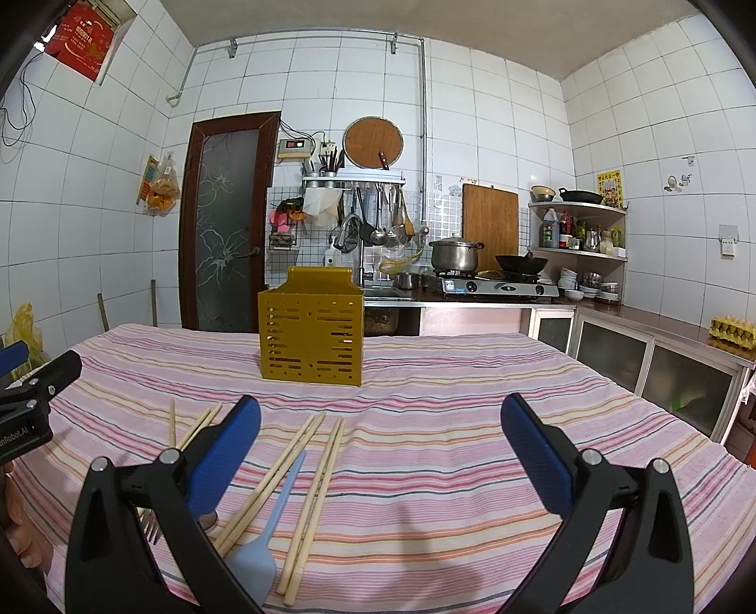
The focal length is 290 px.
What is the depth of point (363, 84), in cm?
151.0
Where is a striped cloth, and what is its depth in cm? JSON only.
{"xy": [434, 519], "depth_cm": 16.9}
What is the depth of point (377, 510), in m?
0.18
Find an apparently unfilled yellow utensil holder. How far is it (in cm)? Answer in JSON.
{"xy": [311, 318], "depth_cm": 39.4}
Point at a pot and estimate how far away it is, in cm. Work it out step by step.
Location: (452, 254)
Opposite edges: (431, 253), (477, 255)
Size in pixels = √((477 - 431)² + (255 - 253)²) = 46 px
Physical size ≈ 23.4 cm
Distance from the camera = focal length · physical size / size in pixels = 290 · 23.4 / 46 = 147.5 cm
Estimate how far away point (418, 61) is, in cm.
151.1
